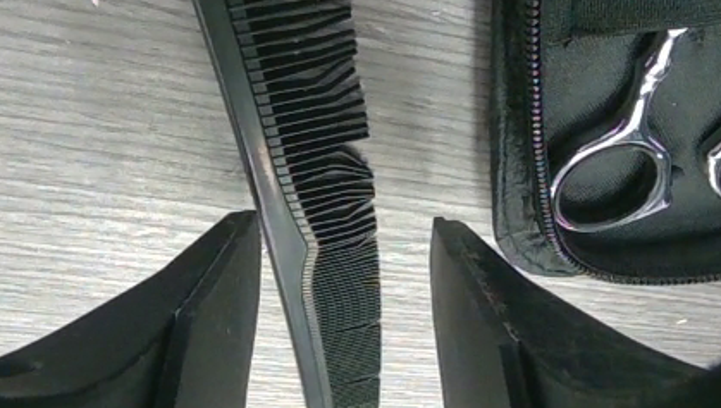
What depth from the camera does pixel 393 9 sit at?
126 mm

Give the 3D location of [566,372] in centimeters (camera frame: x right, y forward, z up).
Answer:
(2.0, 7.3, -1.6)

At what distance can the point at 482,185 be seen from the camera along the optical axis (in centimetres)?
16.2

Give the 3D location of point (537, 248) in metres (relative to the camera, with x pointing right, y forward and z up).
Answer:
(0.038, 0.163, -0.009)

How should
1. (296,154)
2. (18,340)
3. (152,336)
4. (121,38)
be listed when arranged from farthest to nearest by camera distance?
(18,340)
(296,154)
(121,38)
(152,336)

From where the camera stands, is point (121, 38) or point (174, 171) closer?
point (121, 38)

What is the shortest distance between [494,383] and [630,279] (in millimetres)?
96

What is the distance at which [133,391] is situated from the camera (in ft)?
0.220

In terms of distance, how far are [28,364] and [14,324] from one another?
0.383 ft

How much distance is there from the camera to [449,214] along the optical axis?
168 millimetres

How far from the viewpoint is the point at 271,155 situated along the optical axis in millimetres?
146

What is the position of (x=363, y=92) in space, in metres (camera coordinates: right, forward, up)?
(0.001, 0.139, 0.021)

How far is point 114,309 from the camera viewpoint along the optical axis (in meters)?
0.097

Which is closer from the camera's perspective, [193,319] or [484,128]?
[193,319]

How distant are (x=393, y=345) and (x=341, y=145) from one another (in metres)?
0.078

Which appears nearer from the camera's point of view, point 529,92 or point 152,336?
point 152,336

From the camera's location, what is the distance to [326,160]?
0.491 ft

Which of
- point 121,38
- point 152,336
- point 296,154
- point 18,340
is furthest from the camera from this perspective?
point 18,340

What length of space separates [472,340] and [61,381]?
49mm

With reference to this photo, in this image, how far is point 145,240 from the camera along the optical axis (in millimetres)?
164

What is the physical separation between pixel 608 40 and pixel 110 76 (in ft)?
0.286

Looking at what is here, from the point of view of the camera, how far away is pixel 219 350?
10.4 centimetres

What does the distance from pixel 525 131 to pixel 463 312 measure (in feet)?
0.152
